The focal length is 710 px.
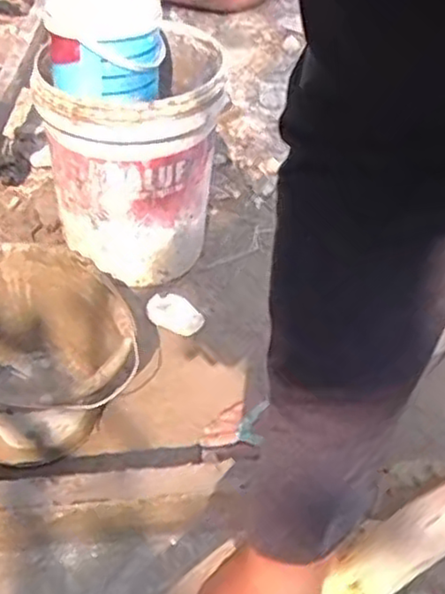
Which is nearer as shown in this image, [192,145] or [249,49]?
[192,145]

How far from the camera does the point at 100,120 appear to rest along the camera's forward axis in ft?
3.393

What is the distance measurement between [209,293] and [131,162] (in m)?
0.305

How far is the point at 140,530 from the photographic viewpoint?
0.838 meters

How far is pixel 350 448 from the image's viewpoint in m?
0.401

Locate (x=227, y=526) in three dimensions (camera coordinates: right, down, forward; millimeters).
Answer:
(4, 273, 846)

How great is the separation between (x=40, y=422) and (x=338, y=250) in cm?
63.7

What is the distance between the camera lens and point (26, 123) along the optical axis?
1.628m

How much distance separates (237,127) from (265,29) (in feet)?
1.715

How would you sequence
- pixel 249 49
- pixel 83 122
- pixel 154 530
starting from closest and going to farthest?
pixel 154 530, pixel 83 122, pixel 249 49

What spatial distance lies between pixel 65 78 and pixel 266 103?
808mm

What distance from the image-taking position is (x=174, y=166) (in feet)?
3.717

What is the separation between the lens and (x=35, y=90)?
1097 millimetres

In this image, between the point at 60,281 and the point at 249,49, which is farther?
the point at 249,49

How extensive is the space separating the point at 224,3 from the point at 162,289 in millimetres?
1197

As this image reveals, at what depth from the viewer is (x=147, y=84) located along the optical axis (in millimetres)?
1120

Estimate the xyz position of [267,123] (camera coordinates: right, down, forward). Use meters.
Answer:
(0.098, -0.407, 1.712)

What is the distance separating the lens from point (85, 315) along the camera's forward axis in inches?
40.35

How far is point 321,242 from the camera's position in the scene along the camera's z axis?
14.13 inches

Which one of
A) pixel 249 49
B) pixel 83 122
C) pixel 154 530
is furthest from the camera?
pixel 249 49

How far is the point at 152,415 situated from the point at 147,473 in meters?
0.250

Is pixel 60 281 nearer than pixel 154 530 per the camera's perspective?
No

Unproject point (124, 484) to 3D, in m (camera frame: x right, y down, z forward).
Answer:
(-0.115, 0.218, 0.810)
